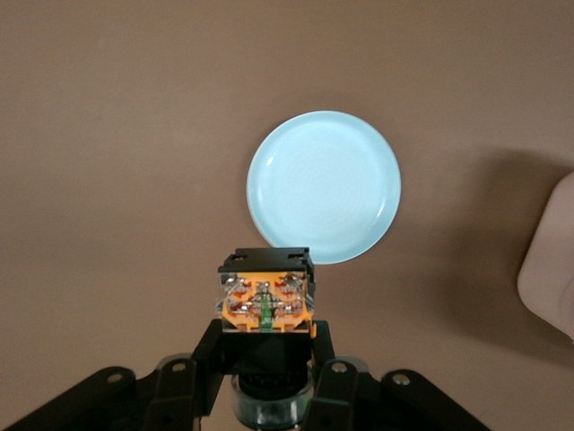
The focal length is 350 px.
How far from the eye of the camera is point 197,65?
423 mm

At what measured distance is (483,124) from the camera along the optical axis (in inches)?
17.01

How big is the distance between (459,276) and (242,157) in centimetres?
32.2

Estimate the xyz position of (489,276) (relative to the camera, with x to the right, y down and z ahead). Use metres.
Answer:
(0.263, 0.075, 0.456)

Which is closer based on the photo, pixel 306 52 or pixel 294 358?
pixel 294 358

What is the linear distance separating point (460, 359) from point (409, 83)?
0.371m

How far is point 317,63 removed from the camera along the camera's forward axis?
0.423 meters

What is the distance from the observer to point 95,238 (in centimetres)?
45.0

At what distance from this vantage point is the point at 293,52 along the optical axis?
42.2 centimetres

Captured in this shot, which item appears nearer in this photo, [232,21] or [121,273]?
[232,21]

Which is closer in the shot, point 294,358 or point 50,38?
point 294,358

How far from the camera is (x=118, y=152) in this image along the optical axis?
1.432 feet

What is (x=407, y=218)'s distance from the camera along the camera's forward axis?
0.447 meters

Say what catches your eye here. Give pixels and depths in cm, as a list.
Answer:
- switch (266, 297): 13.0 cm
- blue plate (323, 186): 43.6 cm

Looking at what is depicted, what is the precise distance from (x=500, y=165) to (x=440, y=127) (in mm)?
92

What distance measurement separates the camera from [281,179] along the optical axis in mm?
436

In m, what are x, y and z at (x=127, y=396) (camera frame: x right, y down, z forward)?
(-0.050, 0.054, 0.106)

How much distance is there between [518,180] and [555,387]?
29.3 cm
